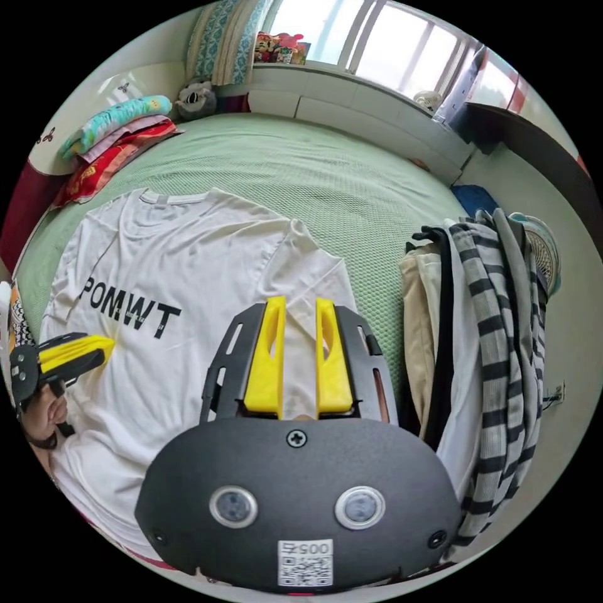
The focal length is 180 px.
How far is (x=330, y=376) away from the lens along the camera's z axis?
2.74 inches

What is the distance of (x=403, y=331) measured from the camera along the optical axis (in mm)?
227

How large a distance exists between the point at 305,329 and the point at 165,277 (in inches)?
8.17

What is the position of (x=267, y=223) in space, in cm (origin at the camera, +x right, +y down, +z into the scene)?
(-5.9, -13.4, 26.8)

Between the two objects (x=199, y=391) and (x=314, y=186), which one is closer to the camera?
(x=199, y=391)

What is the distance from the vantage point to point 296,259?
248mm

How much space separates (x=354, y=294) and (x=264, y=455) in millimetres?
223

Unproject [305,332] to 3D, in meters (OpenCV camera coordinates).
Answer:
(0.003, 0.033, 0.206)

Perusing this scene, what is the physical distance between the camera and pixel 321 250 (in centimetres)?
26.3

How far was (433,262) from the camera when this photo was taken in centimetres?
17.7

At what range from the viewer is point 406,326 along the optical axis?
0.643 feet

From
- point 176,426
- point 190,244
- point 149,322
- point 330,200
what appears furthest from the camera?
point 330,200

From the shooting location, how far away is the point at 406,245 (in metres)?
0.30

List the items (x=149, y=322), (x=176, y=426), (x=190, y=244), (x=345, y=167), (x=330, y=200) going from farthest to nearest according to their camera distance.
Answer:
(x=345, y=167) → (x=330, y=200) → (x=190, y=244) → (x=149, y=322) → (x=176, y=426)

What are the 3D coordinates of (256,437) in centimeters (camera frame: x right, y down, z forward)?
(-1.4, 4.1, 4.4)

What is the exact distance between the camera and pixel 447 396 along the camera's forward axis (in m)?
0.11

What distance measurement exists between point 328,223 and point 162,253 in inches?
11.14

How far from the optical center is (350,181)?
39.9 centimetres

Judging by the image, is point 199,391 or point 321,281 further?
point 321,281

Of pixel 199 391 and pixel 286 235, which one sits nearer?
pixel 199 391

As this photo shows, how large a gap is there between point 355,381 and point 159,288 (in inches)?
10.20

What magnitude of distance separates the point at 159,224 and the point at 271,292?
0.818 ft

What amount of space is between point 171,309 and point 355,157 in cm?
80.3
